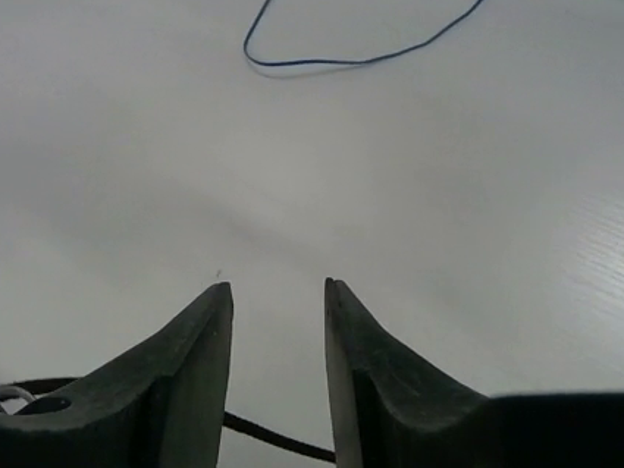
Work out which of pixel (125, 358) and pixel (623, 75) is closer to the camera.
pixel (125, 358)
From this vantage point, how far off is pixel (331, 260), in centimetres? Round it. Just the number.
34
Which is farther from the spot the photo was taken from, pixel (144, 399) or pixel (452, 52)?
pixel (452, 52)
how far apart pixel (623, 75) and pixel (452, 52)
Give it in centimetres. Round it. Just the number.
9
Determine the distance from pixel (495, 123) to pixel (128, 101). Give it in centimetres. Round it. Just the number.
27
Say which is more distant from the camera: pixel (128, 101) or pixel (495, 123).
pixel (128, 101)
